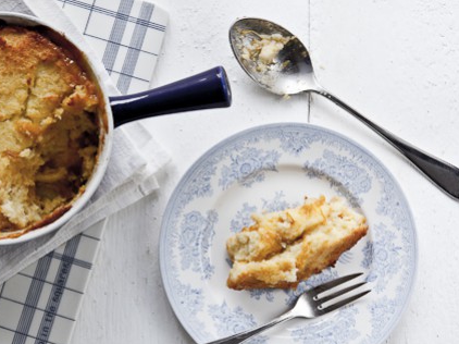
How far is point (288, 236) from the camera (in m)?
0.868
